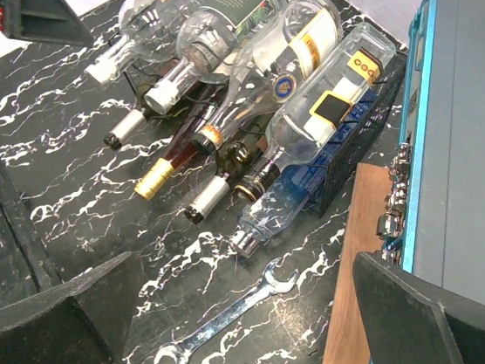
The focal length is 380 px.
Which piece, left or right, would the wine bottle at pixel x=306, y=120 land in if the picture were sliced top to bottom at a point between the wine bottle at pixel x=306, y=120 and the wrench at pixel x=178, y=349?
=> Right
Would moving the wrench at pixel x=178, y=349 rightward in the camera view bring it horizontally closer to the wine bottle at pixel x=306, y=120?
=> Yes
